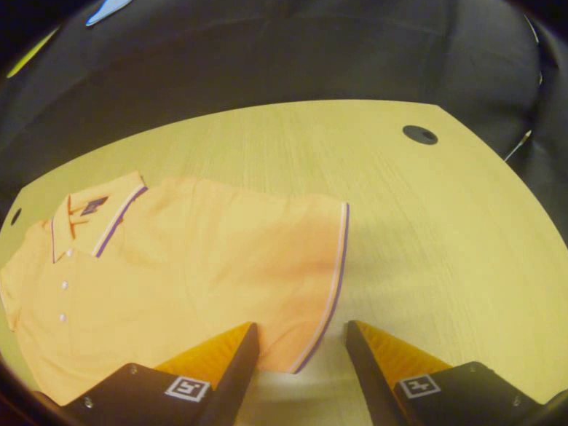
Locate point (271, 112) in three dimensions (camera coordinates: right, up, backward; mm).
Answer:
(-21, 181, -340)

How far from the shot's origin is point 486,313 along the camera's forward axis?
0.102 meters

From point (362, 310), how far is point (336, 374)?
48 millimetres

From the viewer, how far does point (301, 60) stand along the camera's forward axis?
0.312 metres

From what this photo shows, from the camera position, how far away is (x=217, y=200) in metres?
0.205

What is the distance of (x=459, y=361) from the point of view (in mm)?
85

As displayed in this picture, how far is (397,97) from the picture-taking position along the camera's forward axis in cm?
36.9

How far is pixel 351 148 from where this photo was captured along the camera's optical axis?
246mm

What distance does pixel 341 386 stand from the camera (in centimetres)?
9.3

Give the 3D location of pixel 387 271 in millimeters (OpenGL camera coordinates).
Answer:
(68, -44, -140)

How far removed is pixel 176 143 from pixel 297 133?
0.176 meters

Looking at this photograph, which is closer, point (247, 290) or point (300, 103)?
point (247, 290)

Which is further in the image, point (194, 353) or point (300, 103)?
point (300, 103)

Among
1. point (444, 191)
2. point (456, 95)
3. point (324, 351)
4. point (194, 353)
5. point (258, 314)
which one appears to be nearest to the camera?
point (194, 353)

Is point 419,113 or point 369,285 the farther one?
point 419,113

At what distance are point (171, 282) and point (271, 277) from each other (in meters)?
0.074

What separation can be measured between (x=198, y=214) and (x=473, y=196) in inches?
10.47

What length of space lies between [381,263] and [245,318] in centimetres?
9.9

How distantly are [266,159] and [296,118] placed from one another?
120 mm

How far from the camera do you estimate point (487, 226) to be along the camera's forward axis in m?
0.153

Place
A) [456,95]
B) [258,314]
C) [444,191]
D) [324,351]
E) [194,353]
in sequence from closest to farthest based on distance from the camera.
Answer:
[194,353] < [324,351] < [258,314] < [444,191] < [456,95]

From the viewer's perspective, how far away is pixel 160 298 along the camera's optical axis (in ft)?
0.455

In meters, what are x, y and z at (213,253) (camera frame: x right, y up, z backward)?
(-0.053, -0.033, -0.165)
